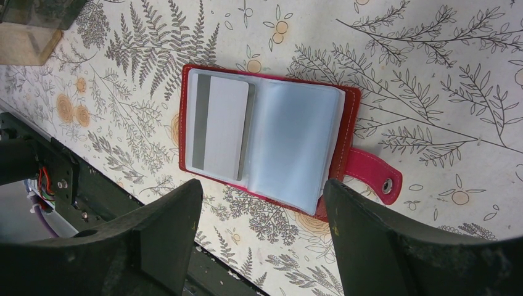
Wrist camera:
left/right distance from the fingertips to the red leather @ (366, 168)
Round it. Answer: Right 7 centimeters
how far do the fingers have to go forward to get to the red leather @ (366, 168)
Round it. Answer: 3 centimeters
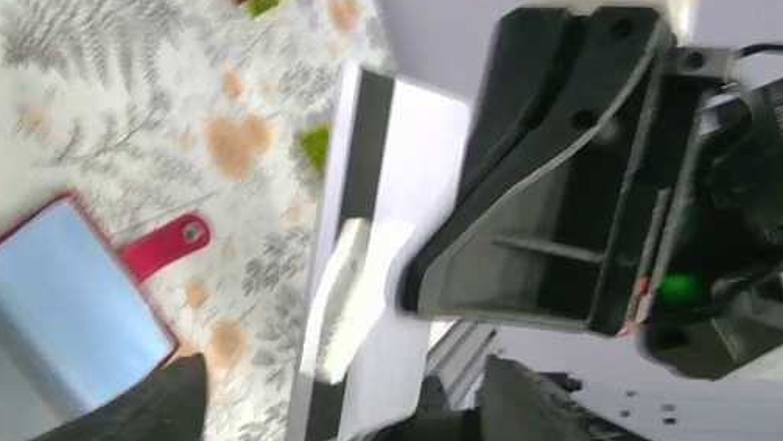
left/right distance from the fingertips to the red cover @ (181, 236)
Round it. Answer: Left 10 centimeters
how far do the fingers have to go forward to get to the red cover
Round it. Answer: 18 centimeters
